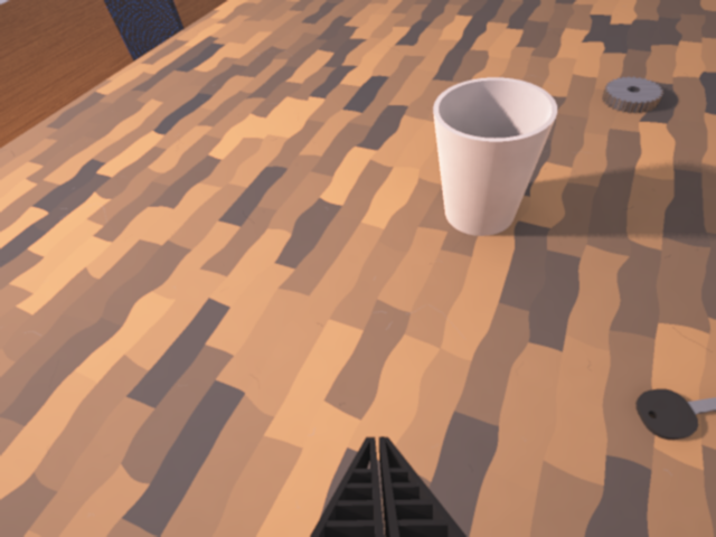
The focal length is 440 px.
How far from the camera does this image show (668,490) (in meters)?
0.20

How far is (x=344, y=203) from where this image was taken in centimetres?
35.4

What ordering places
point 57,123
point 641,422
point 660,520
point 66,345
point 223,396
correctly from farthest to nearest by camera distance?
point 57,123
point 66,345
point 223,396
point 641,422
point 660,520

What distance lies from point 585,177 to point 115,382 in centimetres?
36.3

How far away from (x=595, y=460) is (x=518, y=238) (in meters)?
0.15

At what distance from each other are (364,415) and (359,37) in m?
0.49

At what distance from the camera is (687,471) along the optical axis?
20.4 centimetres

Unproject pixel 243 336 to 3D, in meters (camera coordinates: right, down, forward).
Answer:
(-0.073, 0.043, 0.281)

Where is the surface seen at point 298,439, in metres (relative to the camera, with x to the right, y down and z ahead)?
(-0.032, 0.091, 0.234)

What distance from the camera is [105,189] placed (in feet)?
1.32

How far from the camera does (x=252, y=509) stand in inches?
8.44

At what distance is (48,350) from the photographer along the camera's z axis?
0.953ft

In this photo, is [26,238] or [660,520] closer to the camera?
[660,520]

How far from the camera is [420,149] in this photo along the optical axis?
389 mm

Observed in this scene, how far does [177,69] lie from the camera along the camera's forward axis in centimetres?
55.2

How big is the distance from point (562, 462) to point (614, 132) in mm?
291

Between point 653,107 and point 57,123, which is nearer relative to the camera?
point 653,107
